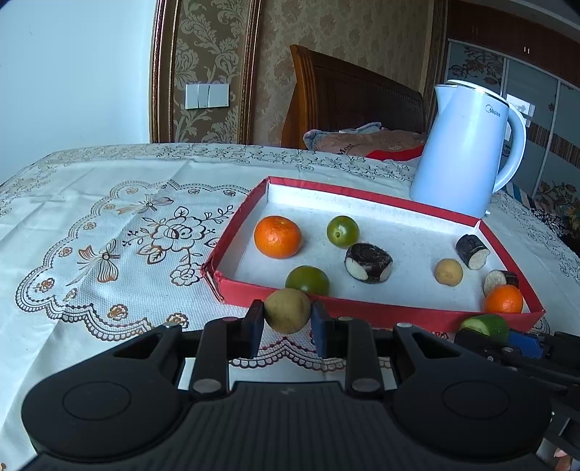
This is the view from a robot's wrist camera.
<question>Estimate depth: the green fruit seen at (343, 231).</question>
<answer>26.4 centimeters</answer>
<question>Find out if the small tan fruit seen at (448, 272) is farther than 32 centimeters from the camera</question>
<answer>no</answer>
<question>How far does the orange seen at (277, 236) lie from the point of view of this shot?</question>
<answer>23.6 centimeters</answer>
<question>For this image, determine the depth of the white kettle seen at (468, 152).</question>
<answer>33.0 centimeters</answer>
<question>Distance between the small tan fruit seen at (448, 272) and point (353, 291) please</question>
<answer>9.9 centimeters</answer>
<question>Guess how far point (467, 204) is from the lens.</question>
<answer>36.1 centimeters</answer>
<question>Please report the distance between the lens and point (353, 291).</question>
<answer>22.6 centimeters</answer>
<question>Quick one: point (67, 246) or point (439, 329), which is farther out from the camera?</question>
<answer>point (67, 246)</answer>
